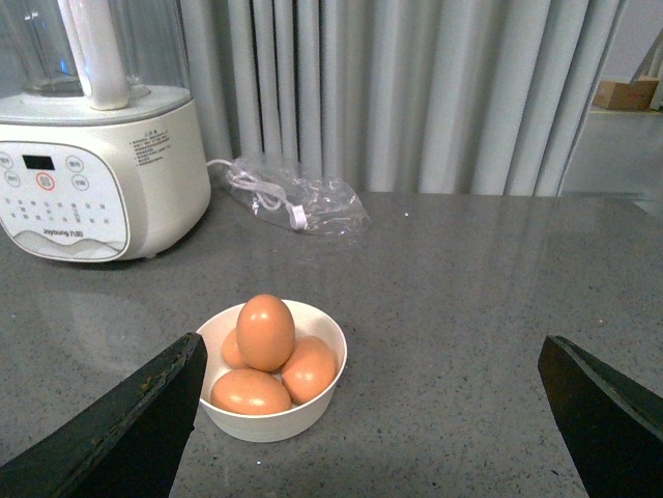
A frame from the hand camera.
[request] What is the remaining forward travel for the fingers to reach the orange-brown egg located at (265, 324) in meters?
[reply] 0.148
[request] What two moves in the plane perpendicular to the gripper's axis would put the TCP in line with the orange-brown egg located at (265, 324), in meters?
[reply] left by 0.054, down by 0.116
